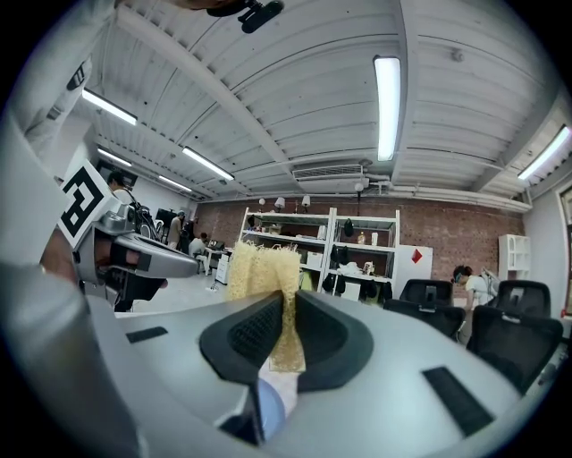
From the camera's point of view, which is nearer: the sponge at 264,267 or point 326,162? The sponge at 264,267 is nearer the lens.
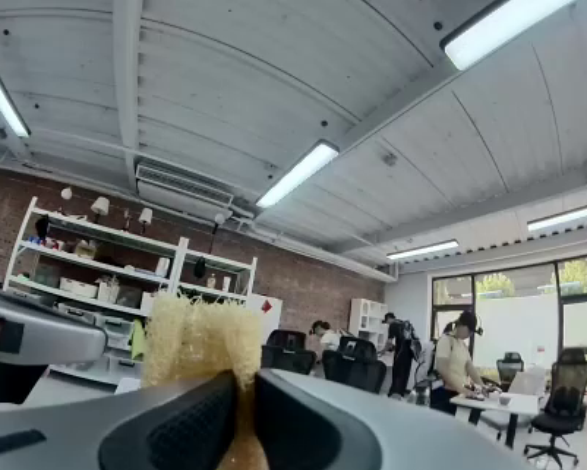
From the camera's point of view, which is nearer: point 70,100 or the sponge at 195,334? The sponge at 195,334 is nearer the lens.
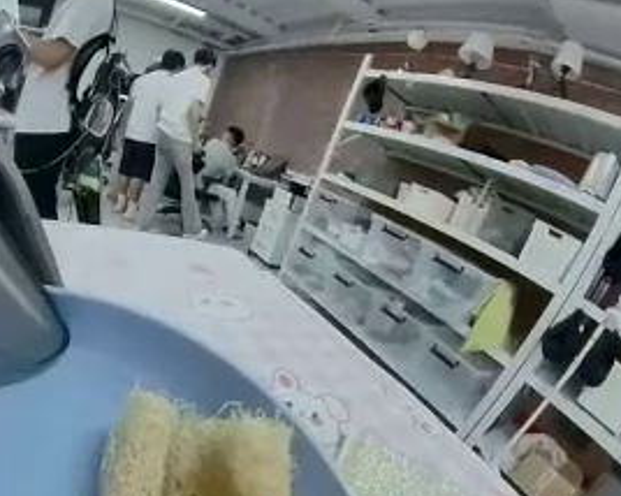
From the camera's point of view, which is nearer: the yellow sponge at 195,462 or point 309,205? The yellow sponge at 195,462 is nearer the lens.
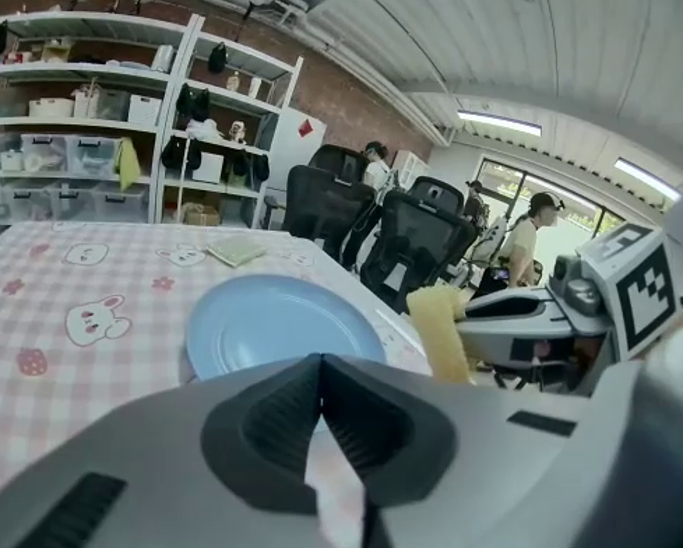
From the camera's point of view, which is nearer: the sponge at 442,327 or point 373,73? The sponge at 442,327 is nearer the lens.
